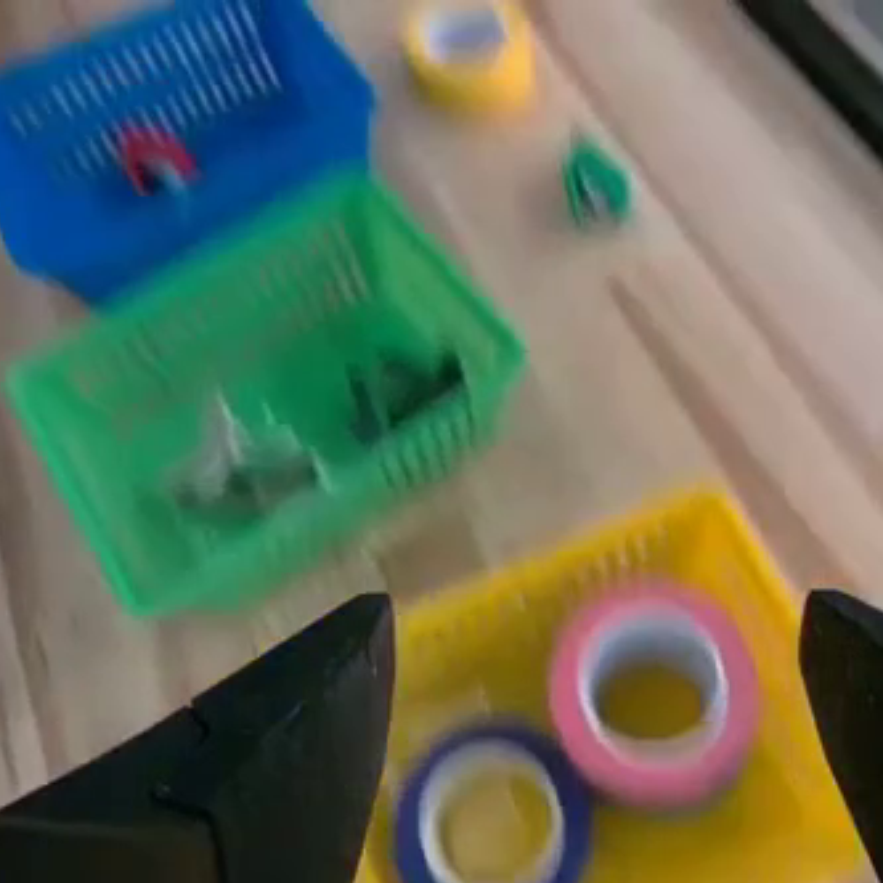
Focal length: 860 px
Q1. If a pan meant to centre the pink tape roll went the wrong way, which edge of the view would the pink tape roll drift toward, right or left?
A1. right

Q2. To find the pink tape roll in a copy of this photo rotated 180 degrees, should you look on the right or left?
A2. left

